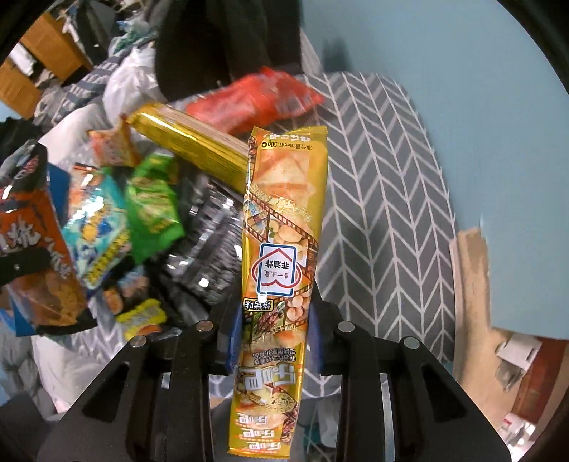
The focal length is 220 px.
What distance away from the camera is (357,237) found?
253mm

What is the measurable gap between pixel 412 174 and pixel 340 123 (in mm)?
125

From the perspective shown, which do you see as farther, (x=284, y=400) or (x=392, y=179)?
(x=392, y=179)

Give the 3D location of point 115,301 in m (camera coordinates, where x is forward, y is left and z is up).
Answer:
(0.233, 0.239, -0.100)

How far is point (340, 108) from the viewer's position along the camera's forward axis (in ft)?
0.936

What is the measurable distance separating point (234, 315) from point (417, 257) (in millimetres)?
248

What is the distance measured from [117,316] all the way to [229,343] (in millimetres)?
278

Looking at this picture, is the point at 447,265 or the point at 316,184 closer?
the point at 316,184

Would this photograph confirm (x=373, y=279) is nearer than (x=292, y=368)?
No

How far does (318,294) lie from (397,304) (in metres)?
0.188

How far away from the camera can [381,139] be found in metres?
0.274

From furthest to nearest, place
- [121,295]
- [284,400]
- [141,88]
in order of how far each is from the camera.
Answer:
[141,88] → [121,295] → [284,400]

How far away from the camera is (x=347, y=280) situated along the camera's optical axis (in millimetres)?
244

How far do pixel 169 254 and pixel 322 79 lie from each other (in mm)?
350

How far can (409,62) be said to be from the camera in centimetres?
28.1

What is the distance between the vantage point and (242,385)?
0.298ft

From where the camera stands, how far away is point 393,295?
238 millimetres

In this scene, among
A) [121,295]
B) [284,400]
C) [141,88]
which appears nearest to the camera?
[284,400]

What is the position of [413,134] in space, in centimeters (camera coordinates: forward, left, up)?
(28.0, -20.5, 15.1)

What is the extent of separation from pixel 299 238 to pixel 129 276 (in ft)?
0.866

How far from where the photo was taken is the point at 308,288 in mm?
99

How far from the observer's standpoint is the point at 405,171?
26.5 centimetres

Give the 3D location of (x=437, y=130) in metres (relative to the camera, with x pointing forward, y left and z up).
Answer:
(0.274, -0.255, 0.165)
